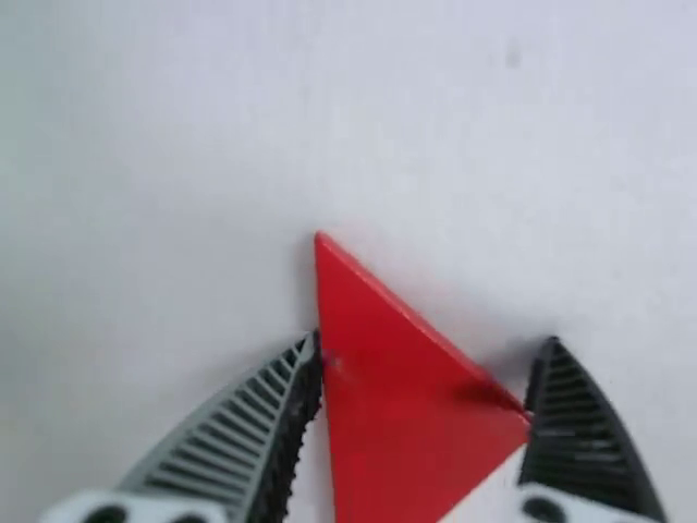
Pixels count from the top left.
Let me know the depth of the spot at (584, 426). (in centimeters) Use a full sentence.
The range from the camera to the spot at (584, 426) is 9.0 cm.

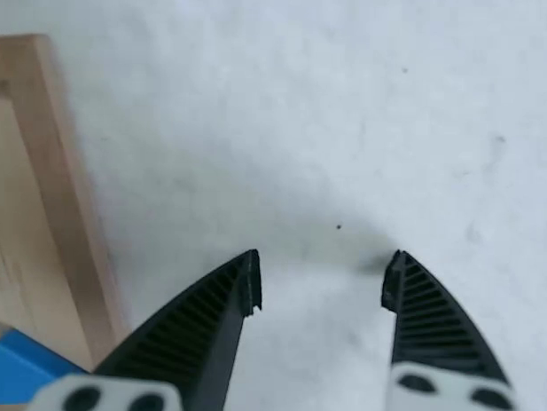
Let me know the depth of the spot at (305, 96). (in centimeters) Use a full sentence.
The range from the camera to the spot at (305, 96) is 10.6 cm.

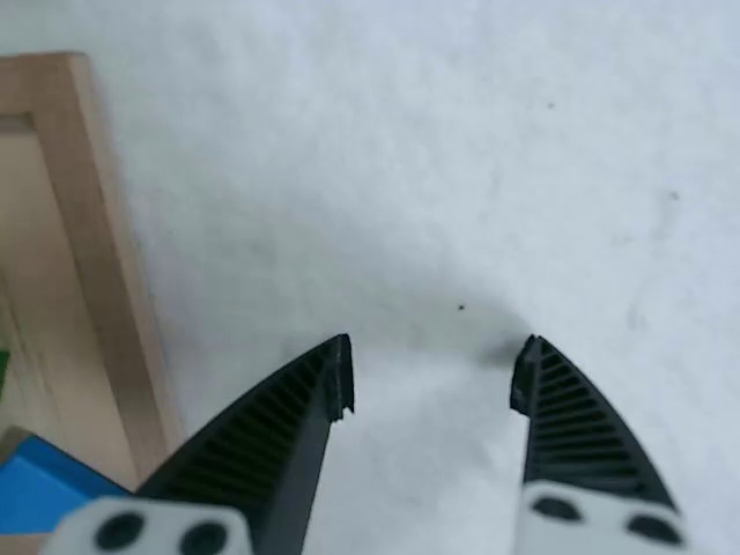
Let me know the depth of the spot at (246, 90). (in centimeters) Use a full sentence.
The range from the camera to the spot at (246, 90) is 10.8 cm.

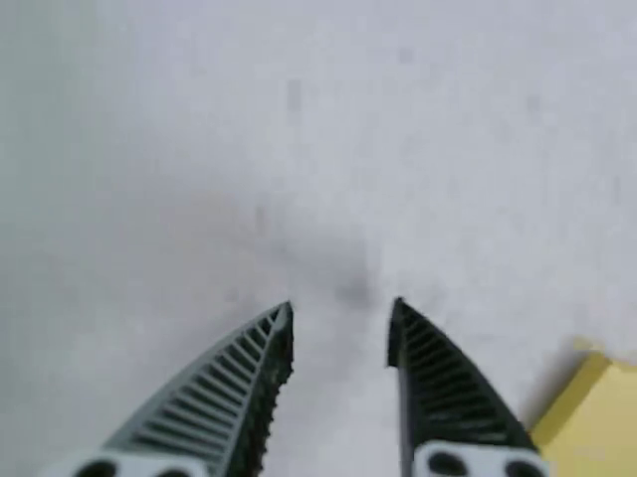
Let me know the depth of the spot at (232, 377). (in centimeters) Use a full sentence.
The range from the camera to the spot at (232, 377) is 9.7 cm.

